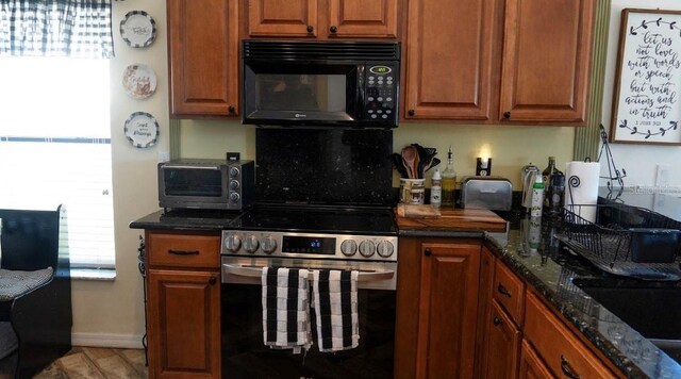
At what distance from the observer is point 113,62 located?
278 cm

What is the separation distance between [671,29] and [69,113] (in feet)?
11.1

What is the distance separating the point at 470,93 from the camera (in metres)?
2.39

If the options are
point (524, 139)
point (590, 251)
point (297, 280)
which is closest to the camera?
point (590, 251)

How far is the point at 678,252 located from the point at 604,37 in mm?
1339

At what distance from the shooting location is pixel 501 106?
239 centimetres

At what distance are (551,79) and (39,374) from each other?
10.1ft

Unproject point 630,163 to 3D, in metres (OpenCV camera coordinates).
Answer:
(1.59, -0.14, 2.66)

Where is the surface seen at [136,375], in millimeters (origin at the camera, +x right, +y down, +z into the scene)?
(-1112, 1013, 2648)

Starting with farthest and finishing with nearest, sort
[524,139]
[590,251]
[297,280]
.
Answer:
[524,139]
[297,280]
[590,251]

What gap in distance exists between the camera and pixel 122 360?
9.24 ft

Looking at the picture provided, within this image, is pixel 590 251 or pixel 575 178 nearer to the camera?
pixel 590 251

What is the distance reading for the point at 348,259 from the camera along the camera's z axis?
2.16m

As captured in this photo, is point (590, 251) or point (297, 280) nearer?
point (590, 251)

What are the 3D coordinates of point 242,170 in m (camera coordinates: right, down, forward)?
(-0.49, -0.09, 2.44)

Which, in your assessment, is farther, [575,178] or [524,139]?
[524,139]

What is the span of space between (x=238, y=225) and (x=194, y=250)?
0.78 ft

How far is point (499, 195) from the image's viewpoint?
2566 mm

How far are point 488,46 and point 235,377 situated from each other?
199cm

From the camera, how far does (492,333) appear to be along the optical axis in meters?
2.04

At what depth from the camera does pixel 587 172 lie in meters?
2.28

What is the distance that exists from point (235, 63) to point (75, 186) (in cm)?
135

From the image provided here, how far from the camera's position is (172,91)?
2469mm
